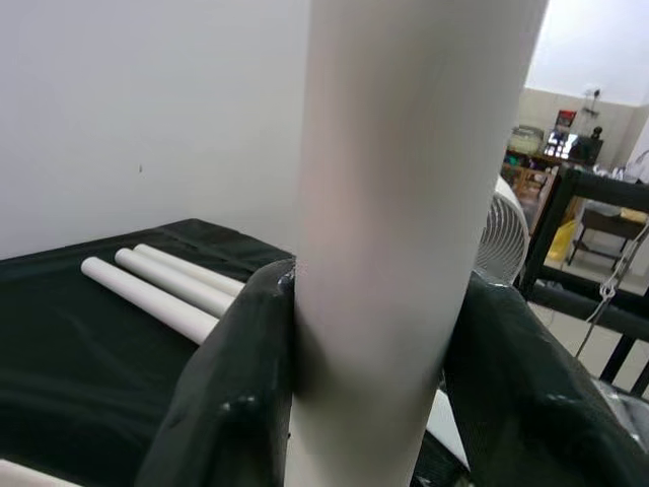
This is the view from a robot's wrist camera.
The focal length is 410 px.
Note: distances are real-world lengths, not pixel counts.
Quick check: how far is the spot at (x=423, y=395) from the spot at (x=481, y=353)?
1.6cm
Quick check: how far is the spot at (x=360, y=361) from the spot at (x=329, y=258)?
1.8cm
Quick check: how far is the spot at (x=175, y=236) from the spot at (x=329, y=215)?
77.8cm
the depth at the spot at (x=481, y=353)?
6.6cm
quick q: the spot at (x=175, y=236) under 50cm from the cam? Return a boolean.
false
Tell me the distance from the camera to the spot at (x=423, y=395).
7.6cm
